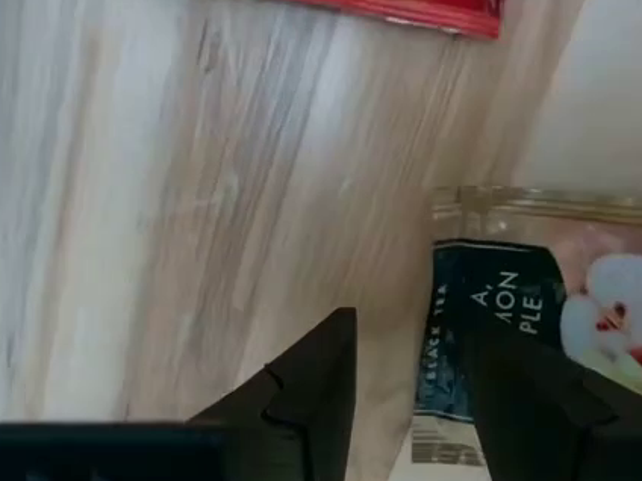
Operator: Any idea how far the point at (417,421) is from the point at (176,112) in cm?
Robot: 9
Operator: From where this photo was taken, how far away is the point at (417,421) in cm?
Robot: 11
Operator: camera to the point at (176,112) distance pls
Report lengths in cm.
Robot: 11
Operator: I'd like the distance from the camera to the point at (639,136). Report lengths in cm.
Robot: 9
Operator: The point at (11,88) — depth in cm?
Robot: 11
